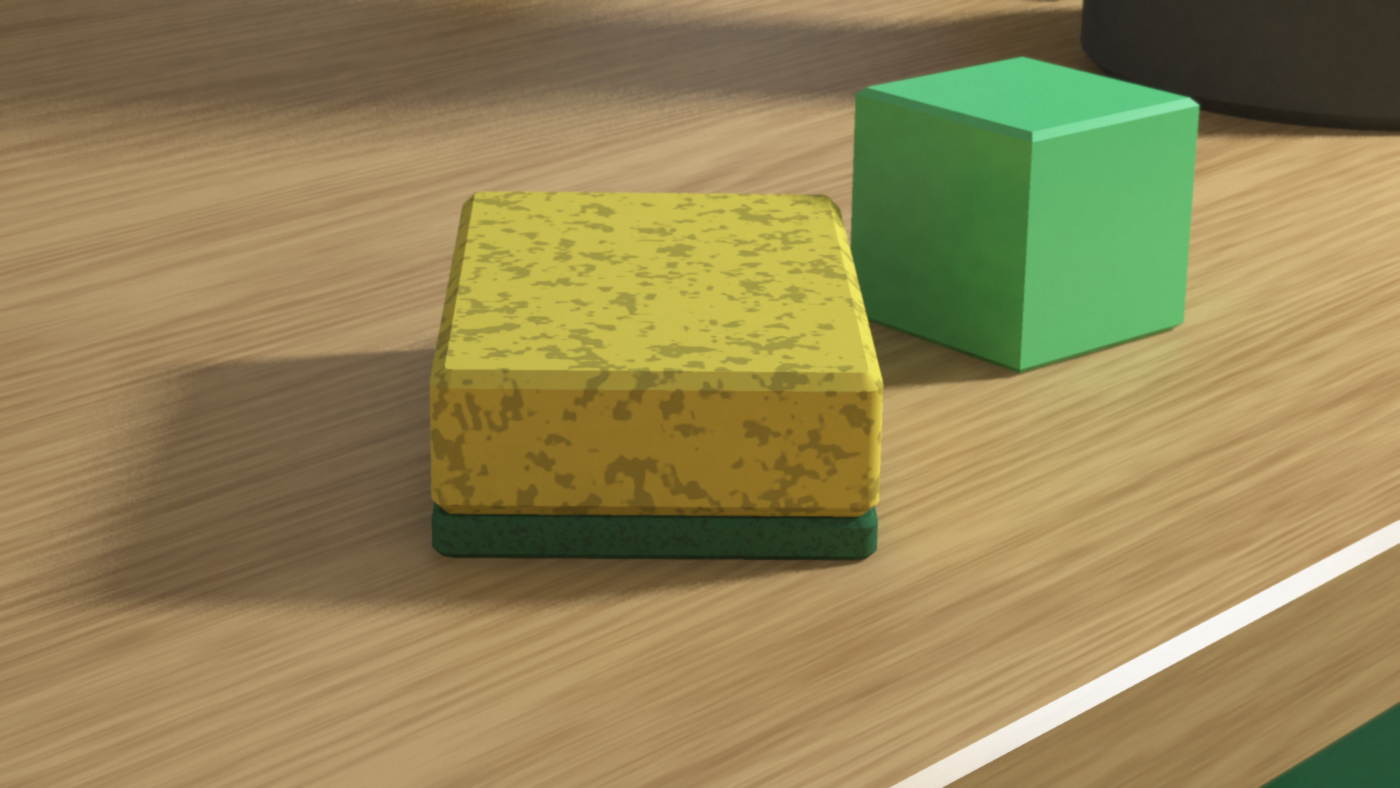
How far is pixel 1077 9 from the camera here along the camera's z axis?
2.482 ft

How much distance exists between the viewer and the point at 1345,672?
42.5 cm

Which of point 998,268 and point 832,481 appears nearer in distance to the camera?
point 832,481

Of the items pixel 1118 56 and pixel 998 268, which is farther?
pixel 1118 56

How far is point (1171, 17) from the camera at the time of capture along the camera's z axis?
2.148 feet

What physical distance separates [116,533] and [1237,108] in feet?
1.027

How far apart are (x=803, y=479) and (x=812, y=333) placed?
0.024 m

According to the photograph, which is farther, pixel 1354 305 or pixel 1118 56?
pixel 1118 56

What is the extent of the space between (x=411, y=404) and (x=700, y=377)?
8.0 centimetres

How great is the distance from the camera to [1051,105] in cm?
49.3

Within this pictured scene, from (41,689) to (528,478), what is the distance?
0.237ft

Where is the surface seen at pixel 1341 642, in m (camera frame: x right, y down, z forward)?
(0.089, 0.034, 0.422)

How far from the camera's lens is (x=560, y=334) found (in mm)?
419

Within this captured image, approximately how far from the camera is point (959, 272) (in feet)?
1.619

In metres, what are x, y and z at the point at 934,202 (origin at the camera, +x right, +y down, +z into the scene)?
(0.038, -0.031, 0.494)

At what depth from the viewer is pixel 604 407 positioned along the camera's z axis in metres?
0.404

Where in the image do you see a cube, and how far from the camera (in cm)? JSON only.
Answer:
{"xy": [1022, 210], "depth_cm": 48.0}

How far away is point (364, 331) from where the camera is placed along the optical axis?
19.86 inches
